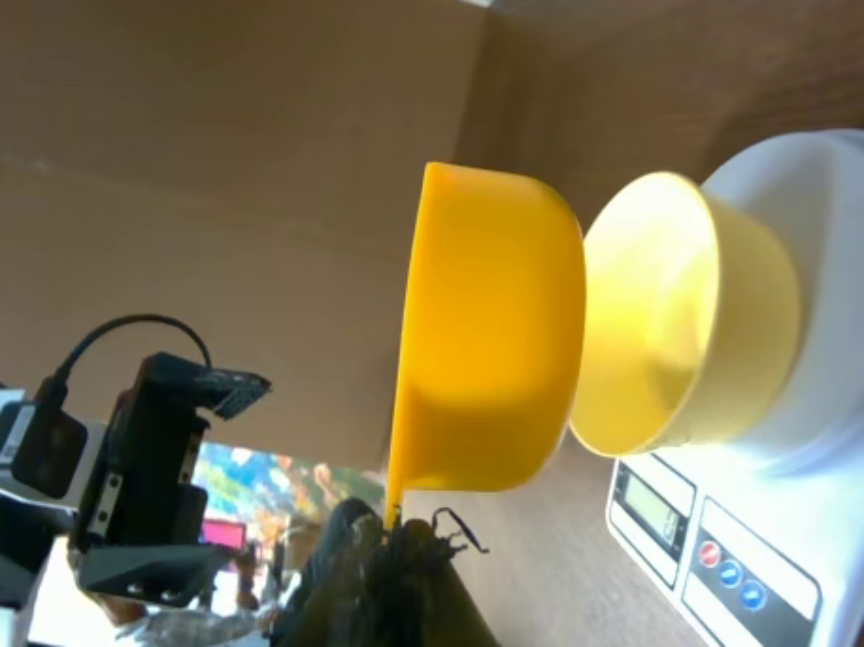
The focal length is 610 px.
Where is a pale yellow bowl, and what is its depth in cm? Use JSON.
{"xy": [678, 340], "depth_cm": 28.7}
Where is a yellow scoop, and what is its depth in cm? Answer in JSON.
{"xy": [493, 304], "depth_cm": 9.6}
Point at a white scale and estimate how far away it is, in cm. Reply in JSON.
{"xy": [757, 521], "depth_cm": 24.5}
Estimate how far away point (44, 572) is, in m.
0.427
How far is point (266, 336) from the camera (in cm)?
104.2
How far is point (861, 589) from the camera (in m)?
0.204
